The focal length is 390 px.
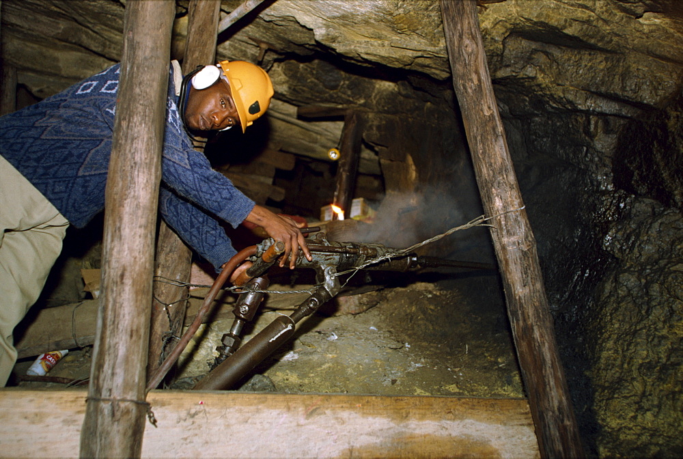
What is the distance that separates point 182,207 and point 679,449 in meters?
3.11

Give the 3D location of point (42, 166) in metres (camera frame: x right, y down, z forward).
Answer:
(-1.64, -0.35, 2.15)

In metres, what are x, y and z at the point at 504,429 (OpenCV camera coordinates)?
(0.84, 1.03, 2.02)

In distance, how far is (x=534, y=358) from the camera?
2145 mm

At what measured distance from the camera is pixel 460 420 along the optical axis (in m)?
1.98

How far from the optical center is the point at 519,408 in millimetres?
2102

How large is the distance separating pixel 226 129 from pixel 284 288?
1431mm

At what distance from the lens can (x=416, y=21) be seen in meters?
3.02

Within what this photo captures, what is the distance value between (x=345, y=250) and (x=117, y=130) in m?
1.35

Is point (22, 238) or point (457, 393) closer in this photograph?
point (22, 238)

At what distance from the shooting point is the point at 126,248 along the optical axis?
5.35ft

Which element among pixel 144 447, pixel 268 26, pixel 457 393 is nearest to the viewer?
pixel 144 447

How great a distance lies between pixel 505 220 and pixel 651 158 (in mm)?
1210

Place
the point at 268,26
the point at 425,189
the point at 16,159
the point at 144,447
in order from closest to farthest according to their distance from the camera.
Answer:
the point at 144,447, the point at 16,159, the point at 268,26, the point at 425,189

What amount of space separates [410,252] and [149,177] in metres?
1.90

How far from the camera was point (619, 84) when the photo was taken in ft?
8.94

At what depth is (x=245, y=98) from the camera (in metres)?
2.73

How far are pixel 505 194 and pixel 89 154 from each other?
2396mm

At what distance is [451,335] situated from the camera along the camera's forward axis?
3369mm

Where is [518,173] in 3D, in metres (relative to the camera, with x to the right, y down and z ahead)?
(1.64, -0.51, 3.63)

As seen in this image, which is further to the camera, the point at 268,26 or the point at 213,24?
the point at 268,26

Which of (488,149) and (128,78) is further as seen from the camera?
(488,149)

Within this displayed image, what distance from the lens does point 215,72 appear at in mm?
2545
